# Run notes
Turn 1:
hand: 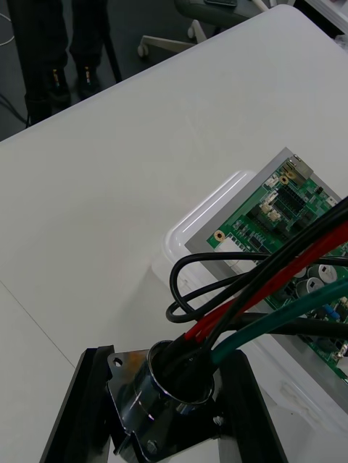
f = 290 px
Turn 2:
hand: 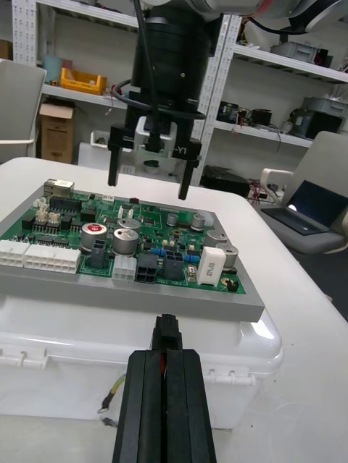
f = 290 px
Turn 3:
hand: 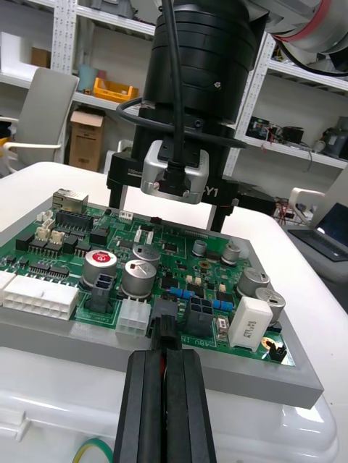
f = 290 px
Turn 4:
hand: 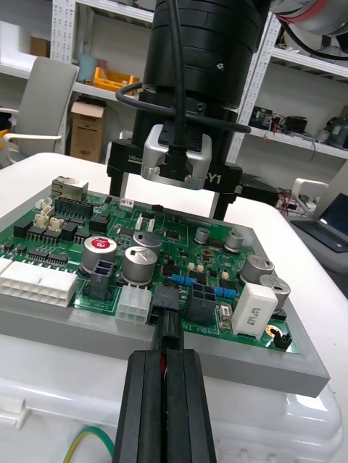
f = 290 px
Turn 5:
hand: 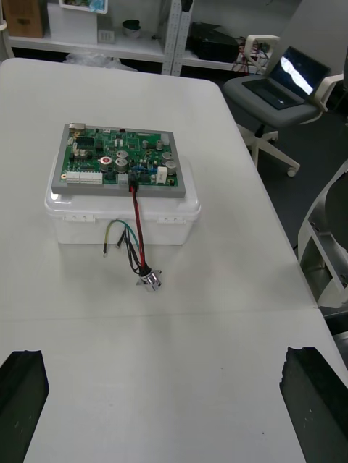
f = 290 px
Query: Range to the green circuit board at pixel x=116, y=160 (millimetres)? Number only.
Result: 431
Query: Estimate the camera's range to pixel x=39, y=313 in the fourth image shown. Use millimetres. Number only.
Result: 123
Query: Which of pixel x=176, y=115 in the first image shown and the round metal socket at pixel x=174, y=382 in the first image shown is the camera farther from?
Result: pixel x=176, y=115 in the first image shown
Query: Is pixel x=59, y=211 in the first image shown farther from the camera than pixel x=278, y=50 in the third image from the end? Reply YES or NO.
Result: NO
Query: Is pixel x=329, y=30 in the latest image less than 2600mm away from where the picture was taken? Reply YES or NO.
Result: YES
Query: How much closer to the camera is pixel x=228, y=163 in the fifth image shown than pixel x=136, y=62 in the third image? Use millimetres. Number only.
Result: 1739
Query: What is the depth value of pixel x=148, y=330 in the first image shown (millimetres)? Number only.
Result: 329
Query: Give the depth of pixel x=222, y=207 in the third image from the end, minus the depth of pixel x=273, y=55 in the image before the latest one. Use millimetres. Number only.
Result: -1854
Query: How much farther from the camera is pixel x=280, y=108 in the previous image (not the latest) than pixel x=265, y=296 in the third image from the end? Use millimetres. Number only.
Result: 2513
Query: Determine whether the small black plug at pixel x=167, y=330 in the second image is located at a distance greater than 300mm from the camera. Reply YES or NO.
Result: NO
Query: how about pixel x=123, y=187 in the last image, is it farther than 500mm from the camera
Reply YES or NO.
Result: NO
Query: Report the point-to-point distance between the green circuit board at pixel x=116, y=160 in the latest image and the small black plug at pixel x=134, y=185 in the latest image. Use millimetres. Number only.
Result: 55
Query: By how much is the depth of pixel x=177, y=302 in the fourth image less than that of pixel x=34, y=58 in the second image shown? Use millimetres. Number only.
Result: 1914
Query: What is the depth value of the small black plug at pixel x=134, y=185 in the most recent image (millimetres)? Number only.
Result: 411
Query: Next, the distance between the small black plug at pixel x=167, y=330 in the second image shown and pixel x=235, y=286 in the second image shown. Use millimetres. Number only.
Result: 86
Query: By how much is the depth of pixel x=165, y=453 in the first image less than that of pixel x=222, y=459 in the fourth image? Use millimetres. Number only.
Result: 62
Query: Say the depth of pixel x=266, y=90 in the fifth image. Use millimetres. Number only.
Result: 1666
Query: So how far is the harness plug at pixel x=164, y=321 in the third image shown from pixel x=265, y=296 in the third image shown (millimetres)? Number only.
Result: 68
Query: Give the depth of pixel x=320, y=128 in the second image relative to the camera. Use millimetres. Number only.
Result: 2607
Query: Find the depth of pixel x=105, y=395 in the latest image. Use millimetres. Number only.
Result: 380
